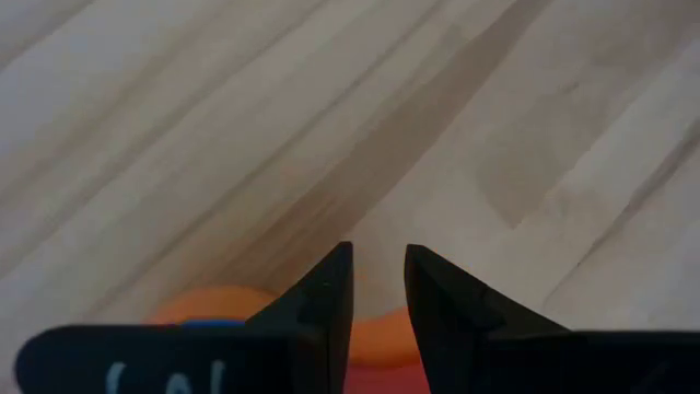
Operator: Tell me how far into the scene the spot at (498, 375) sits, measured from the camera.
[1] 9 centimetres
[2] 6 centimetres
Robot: 2
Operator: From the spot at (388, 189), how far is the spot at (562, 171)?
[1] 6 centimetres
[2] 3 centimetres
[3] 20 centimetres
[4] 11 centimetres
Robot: 4
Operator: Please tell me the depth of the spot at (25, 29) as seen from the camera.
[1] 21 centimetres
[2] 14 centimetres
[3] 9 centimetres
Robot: 2
